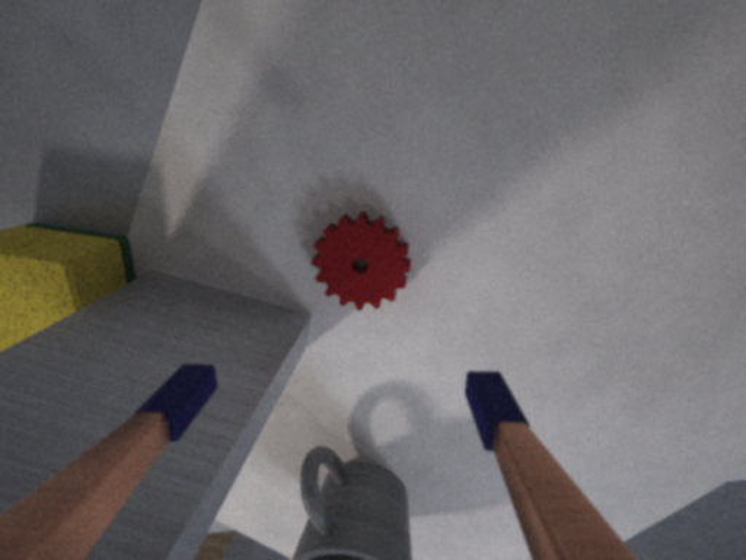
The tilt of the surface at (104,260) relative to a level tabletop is 90 deg.
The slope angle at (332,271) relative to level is 0 deg.
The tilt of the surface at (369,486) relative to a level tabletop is 84 deg.
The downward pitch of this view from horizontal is 66 deg.
